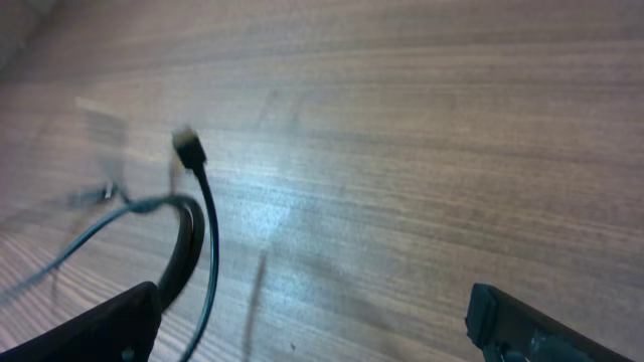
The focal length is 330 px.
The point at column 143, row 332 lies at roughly 85mm from the camera.
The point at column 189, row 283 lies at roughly 267mm from the camera.
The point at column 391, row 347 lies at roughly 197mm from the camera.
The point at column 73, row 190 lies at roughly 376mm from the camera.
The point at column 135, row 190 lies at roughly 338mm from the camera.
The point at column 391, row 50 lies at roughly 296mm from the camera.
